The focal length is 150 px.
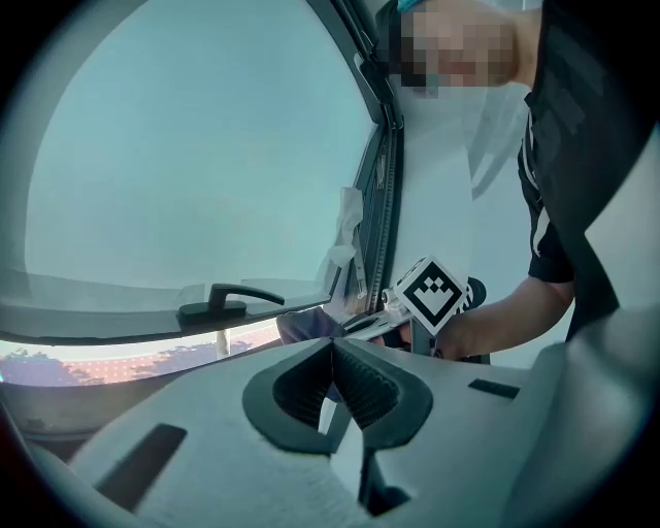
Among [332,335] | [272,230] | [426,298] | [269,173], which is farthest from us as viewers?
[272,230]

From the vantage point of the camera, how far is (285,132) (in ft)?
0.85

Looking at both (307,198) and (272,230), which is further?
(307,198)

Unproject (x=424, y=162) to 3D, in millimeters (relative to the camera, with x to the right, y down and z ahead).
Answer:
(375, -399, 499)

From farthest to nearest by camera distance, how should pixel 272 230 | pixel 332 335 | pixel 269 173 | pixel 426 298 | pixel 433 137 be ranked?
pixel 433 137 > pixel 272 230 > pixel 269 173 > pixel 332 335 > pixel 426 298

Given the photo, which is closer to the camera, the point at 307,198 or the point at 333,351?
the point at 333,351

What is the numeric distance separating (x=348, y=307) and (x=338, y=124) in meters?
0.62

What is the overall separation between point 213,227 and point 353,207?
41.0 centimetres

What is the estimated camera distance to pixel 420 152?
50.7cm

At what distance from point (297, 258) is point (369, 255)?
0.25 m

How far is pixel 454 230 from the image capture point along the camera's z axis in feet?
1.43

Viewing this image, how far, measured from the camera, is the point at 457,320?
6.22 inches

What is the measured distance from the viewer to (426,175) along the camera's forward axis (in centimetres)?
49.4

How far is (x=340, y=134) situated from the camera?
39.9 centimetres

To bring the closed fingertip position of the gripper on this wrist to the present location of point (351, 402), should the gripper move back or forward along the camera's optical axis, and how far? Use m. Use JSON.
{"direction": "back", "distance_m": 0.028}

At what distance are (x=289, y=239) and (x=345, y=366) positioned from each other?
329mm

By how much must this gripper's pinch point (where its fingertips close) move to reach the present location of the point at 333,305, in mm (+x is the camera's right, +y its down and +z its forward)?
(7, 111, 475)

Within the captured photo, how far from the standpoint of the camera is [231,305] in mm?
248

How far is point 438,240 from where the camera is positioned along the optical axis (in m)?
0.46

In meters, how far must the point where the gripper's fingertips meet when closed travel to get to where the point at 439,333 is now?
0.14

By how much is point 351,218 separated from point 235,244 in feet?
1.18

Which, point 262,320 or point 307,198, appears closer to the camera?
point 262,320

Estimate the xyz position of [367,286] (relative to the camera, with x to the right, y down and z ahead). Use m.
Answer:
(0.129, 0.079, 0.517)

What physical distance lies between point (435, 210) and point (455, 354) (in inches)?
19.26

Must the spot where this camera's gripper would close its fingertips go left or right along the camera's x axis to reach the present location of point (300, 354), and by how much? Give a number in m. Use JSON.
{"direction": "left", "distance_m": 0.025}

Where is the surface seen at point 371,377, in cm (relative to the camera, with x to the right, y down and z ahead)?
(2.2, 5.9, 6.8)

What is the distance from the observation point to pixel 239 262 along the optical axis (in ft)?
0.90
